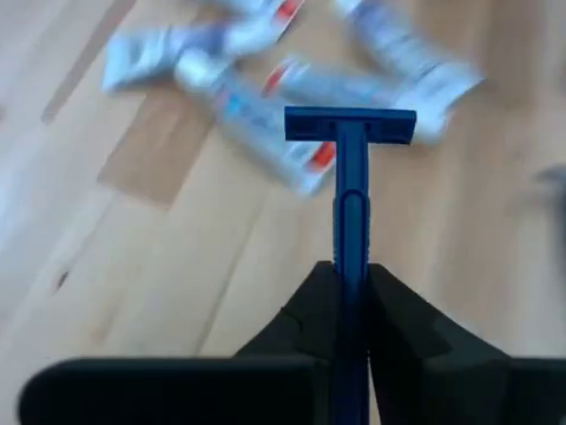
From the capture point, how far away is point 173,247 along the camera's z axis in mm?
193

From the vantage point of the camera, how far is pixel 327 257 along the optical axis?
18.3 cm

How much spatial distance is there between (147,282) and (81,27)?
0.187 metres

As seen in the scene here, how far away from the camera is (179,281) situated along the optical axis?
186 mm

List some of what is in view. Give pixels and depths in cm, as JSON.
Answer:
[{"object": "dark-blue razor", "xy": [347, 177], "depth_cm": 9.6}]

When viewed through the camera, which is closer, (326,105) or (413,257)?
(413,257)

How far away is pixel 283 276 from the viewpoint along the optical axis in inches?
7.15

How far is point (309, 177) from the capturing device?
0.194 metres

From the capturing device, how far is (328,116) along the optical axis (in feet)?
0.340

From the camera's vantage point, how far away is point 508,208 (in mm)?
184

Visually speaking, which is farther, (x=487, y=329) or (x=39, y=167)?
(x=39, y=167)

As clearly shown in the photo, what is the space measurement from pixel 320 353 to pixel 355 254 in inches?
1.41

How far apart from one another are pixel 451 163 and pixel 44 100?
0.239 meters

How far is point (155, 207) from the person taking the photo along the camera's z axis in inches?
8.02

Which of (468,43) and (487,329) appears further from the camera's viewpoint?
(468,43)

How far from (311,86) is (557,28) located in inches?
6.58

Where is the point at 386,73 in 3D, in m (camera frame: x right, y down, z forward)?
(0.059, -0.079, 0.215)

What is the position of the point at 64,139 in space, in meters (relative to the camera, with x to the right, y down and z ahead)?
(-0.123, -0.041, 0.227)
